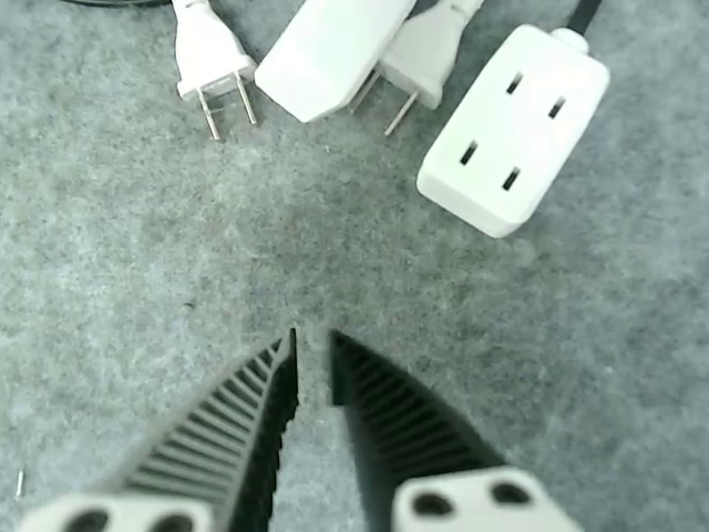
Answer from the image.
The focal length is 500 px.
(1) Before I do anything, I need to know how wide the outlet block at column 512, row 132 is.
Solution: 2.4 centimetres.
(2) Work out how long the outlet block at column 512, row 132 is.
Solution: 5.2 centimetres.
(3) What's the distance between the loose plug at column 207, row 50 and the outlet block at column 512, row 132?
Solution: 7.1 centimetres.
